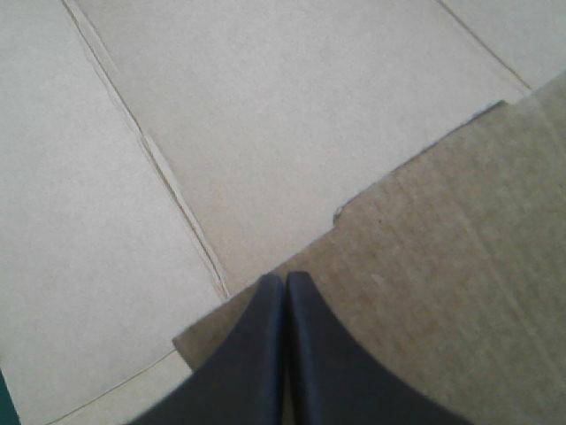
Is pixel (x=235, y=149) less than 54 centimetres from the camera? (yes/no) Yes
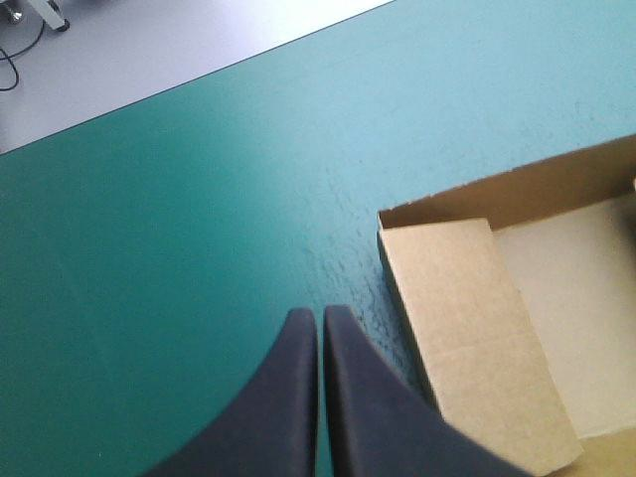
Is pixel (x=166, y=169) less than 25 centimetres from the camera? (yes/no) No
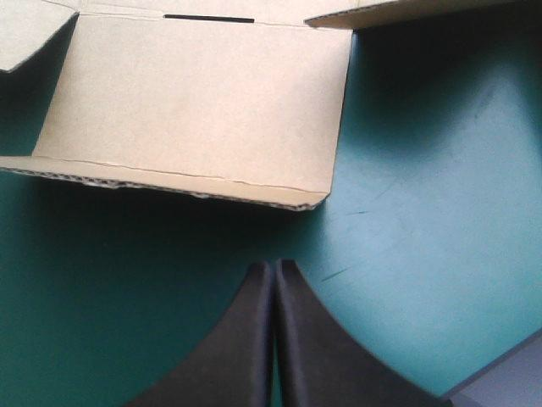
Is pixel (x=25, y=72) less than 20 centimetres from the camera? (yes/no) No
